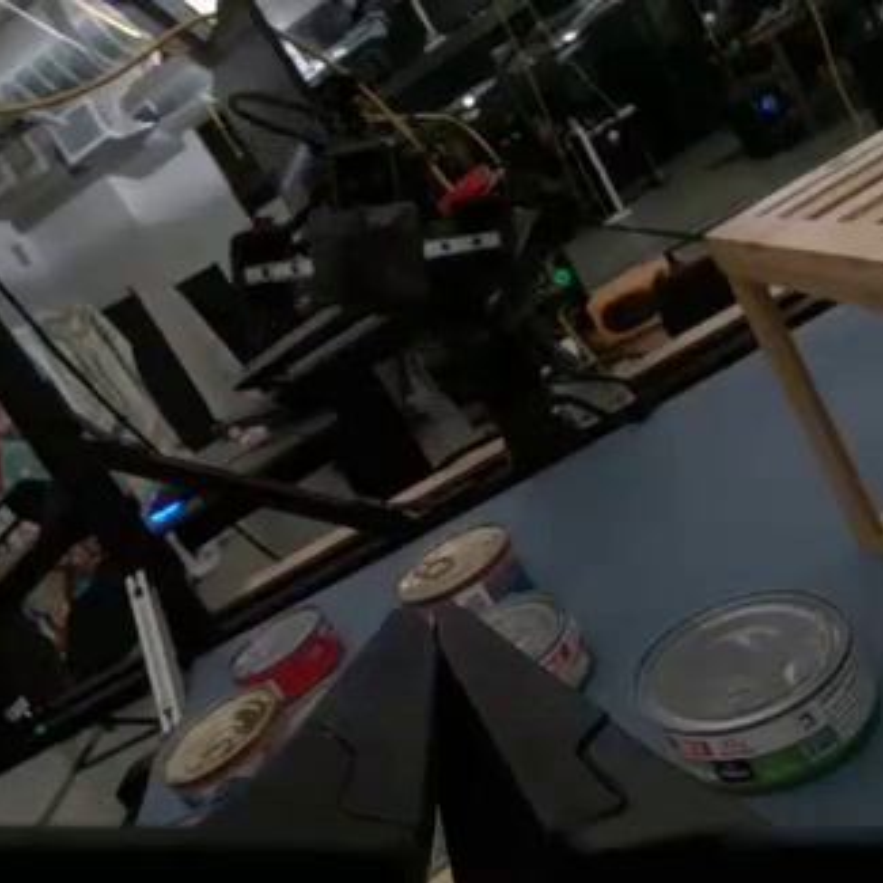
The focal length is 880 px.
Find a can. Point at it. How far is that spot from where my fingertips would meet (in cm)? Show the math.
Where the fingertips would meet: pixel (429, 645), depth ~ 10.9 cm
Can: pixel (756, 683), depth ~ 32.8 cm
Ahead = object depth - fingertip depth = 32.8 - 10.9 = 21.9 cm
Right of the fingertips ~ 14.4 cm
Down from the fingertips ~ 5.2 cm
Distance = sqrt(ahead**2 + right**2 + down**2) = sqrt(21.9**2 + 14.4**2 + 5.2**2) = 26.7 cm
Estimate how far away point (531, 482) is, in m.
0.718
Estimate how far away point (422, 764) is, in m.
0.066
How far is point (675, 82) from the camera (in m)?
3.889
